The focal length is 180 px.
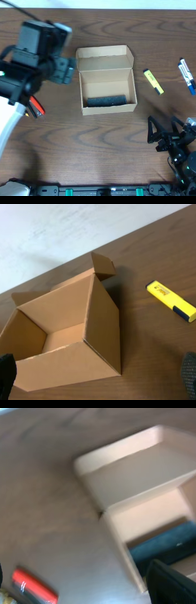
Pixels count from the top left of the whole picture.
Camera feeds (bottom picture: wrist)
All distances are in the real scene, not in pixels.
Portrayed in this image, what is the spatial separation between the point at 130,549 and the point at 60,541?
14.4cm

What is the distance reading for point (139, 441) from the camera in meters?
0.40

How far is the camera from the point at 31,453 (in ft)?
1.36

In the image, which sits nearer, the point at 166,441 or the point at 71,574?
the point at 71,574

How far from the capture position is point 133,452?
41.1 cm

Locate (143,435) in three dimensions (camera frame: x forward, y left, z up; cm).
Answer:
(39.6, -9.6, 15.1)

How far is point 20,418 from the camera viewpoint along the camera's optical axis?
17.05 inches

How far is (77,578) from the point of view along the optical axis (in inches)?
14.10

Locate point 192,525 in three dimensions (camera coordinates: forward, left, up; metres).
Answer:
(0.368, -0.180, -0.038)

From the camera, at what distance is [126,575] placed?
1.204 ft

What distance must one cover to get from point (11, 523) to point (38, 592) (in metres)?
0.16

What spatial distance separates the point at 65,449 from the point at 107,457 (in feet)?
0.35

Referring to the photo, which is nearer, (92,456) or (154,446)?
(92,456)

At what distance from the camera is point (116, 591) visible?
1.177 feet

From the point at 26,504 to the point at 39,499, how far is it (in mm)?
32

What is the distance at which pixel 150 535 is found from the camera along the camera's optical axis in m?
0.39

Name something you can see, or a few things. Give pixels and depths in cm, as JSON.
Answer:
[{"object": "container", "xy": [153, 501], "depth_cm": 40.3}, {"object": "red marker", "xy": [35, 586], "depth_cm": 33.4}]

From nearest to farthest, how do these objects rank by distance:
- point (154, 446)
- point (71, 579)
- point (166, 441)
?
point (71, 579)
point (166, 441)
point (154, 446)
